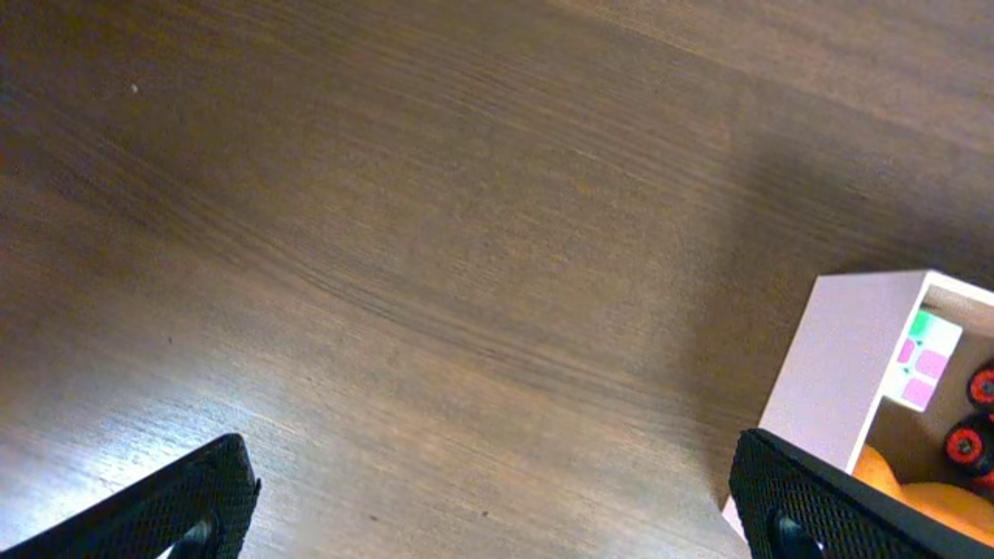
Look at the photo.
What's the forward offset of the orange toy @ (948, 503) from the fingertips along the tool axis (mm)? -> About 147 millimeters.
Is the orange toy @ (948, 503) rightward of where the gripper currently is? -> Yes.
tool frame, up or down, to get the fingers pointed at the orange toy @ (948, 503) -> Down.
